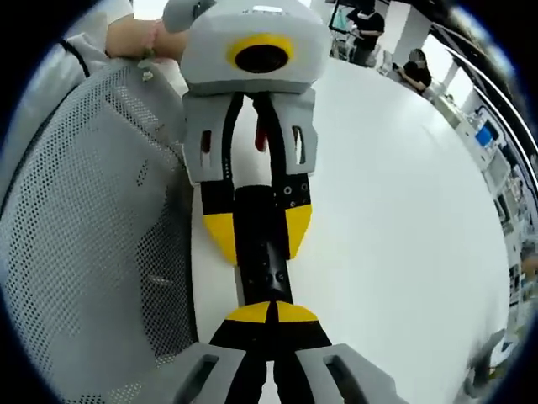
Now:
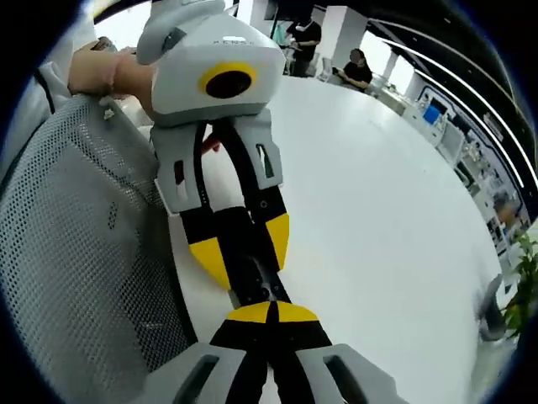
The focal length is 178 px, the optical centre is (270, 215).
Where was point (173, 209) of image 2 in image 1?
[194, 178]
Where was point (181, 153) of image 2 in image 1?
[210, 123]
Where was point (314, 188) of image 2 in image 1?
[348, 183]
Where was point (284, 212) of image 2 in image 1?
[308, 203]
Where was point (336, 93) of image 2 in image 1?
[393, 89]
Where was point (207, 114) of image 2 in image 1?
[238, 87]
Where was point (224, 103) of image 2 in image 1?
[257, 77]
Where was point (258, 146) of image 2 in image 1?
[295, 128]
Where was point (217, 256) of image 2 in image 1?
[229, 231]
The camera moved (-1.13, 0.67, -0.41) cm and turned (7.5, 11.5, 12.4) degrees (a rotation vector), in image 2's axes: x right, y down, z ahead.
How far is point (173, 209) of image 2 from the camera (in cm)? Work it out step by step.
Same point in image 1: (194, 178)
Lens distortion: too large to triangulate
Depth by eye ≈ 10.3 cm
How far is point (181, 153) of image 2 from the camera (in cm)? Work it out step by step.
Same point in image 1: (210, 123)
Lens distortion: too large to triangulate
Depth by eye ≈ 10.2 cm
